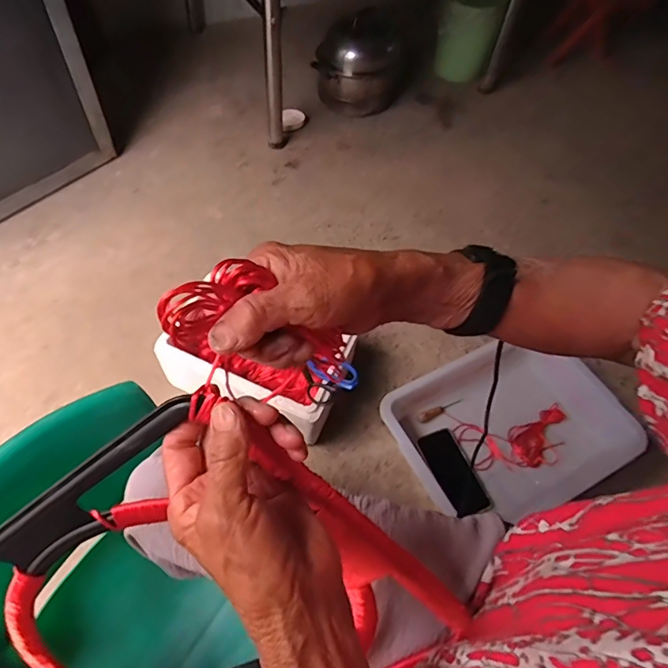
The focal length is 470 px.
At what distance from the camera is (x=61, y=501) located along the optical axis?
283 millimetres

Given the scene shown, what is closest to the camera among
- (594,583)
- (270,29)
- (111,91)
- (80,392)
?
(594,583)

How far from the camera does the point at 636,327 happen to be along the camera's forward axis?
0.336m

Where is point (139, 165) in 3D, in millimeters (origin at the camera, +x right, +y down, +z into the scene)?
(-593, -514, 1355)

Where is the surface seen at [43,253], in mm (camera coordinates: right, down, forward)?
(-757, -212, 1155)

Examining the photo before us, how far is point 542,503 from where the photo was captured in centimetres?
91.8

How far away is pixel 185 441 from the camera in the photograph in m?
0.272

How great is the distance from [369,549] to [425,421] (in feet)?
2.092

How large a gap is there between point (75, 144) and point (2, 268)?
1.346ft

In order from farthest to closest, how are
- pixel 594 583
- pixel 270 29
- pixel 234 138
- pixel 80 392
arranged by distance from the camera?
pixel 234 138
pixel 270 29
pixel 80 392
pixel 594 583

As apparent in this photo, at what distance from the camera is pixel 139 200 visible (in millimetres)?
1290

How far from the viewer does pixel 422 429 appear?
3.166 ft

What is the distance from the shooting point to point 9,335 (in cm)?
103.1

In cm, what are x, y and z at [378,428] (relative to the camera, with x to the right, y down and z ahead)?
(8.9, 19.1, 97.4)

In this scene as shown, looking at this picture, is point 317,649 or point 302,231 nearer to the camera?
point 317,649

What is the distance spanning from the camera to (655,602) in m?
0.222

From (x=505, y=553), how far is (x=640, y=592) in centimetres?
18.6

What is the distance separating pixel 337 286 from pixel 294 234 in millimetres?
1116

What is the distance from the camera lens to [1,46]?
1.006m

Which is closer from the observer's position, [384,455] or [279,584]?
[279,584]

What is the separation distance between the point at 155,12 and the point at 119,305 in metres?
1.456

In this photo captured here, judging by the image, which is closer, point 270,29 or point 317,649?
point 317,649

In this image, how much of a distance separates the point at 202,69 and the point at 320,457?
178.1cm
